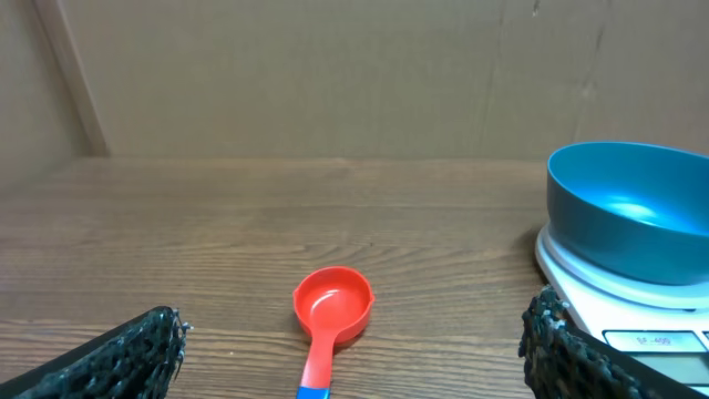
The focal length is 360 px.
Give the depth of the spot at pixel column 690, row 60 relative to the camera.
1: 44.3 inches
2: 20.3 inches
2
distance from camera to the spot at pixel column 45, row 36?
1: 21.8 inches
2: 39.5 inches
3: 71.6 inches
1
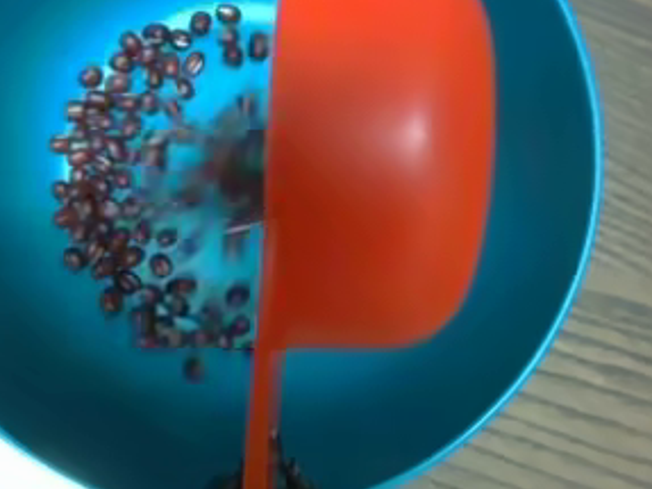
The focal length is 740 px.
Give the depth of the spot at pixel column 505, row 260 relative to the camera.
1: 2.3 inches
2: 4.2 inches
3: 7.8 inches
3
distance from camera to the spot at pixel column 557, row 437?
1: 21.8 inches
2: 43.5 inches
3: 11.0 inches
3
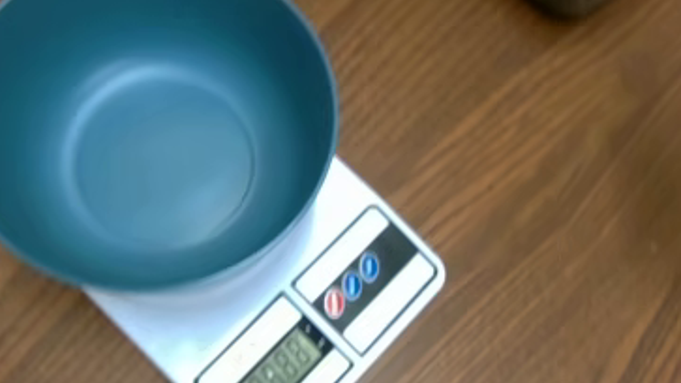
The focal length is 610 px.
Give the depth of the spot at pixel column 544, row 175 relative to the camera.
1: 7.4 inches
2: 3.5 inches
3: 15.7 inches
3
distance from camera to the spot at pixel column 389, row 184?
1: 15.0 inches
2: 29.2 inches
1
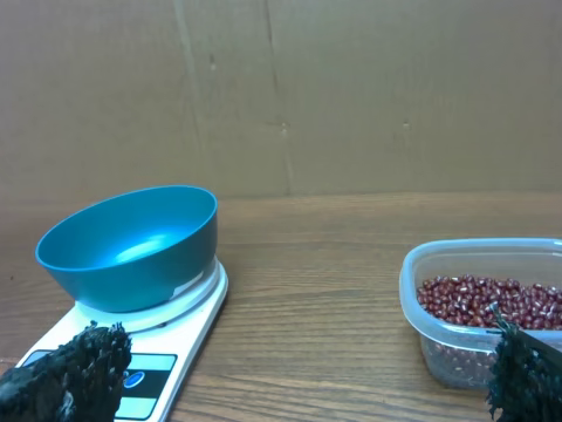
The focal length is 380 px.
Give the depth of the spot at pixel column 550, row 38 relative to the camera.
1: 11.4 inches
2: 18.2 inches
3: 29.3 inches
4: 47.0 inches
2
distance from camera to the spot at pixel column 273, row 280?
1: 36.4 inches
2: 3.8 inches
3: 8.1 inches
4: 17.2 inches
4
